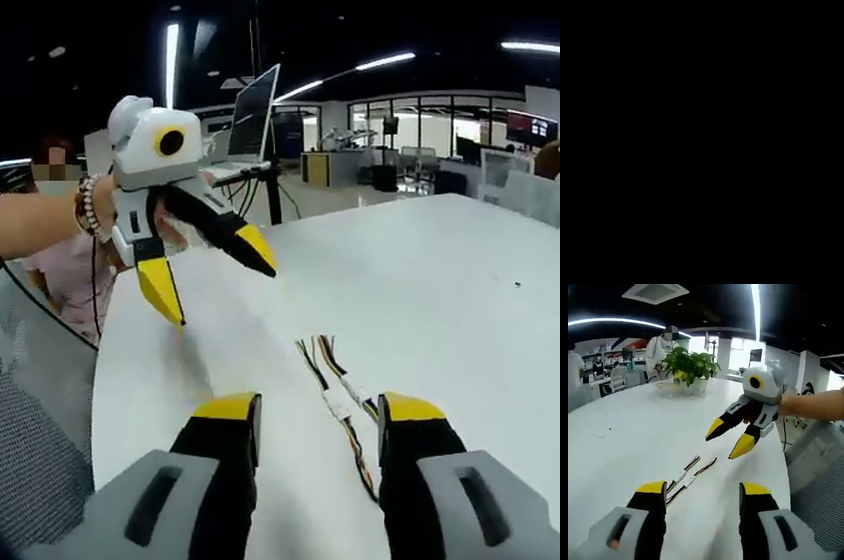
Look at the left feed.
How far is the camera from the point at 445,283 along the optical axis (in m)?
0.34

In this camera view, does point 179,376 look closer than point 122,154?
No

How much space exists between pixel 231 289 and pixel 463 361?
12.57 inches

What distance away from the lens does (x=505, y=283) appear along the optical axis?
0.31 m

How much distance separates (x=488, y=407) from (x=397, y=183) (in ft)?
16.77

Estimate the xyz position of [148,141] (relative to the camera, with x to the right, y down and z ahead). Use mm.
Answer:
(-107, -108, 171)

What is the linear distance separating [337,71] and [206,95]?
2.73 m

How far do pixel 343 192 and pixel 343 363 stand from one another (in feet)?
14.49

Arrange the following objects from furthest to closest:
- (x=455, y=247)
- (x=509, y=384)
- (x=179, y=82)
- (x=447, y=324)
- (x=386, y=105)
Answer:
(x=386, y=105) > (x=179, y=82) > (x=455, y=247) > (x=447, y=324) > (x=509, y=384)

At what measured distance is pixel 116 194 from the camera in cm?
18.9

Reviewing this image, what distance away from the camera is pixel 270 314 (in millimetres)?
329

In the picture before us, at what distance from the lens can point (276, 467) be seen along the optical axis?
15.9 centimetres

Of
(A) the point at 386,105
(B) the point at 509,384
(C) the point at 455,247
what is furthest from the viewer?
(A) the point at 386,105

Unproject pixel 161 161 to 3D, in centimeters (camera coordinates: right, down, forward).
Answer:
(-10.2, -9.8, 19.2)

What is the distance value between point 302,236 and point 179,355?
1.193 feet

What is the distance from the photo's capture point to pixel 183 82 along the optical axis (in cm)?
378.4

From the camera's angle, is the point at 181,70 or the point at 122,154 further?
the point at 181,70

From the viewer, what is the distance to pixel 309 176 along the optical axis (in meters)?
4.98

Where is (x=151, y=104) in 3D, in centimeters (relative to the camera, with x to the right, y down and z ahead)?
(-12.5, -15.9, 18.5)

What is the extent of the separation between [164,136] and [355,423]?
273mm

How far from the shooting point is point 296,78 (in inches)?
168.92

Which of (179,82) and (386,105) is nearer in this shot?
(179,82)

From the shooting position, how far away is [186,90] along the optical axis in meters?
4.16
